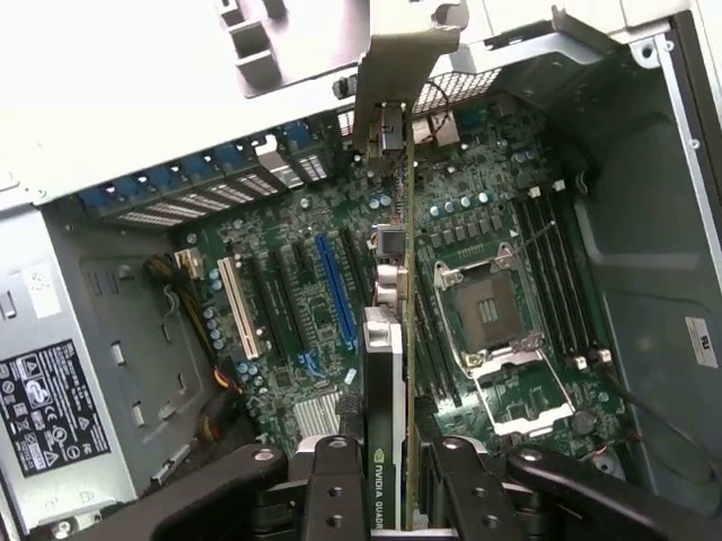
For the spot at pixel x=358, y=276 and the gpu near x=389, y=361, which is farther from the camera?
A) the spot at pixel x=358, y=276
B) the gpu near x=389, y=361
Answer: A
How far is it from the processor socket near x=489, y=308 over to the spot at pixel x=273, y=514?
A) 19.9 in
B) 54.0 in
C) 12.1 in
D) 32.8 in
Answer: C
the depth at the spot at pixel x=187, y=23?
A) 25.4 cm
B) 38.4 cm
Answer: B
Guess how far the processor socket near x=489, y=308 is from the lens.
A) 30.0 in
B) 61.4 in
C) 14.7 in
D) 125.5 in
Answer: C
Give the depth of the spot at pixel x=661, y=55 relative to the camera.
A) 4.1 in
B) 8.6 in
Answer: B
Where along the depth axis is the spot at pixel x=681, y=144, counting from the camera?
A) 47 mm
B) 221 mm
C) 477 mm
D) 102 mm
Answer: B
